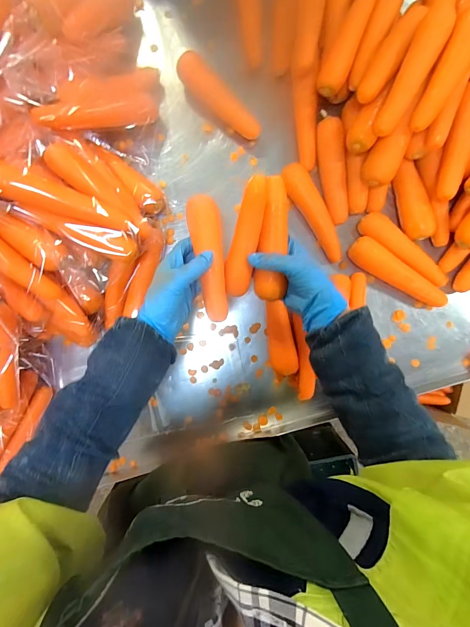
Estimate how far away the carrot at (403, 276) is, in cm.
50.3
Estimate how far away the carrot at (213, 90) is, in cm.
52.2
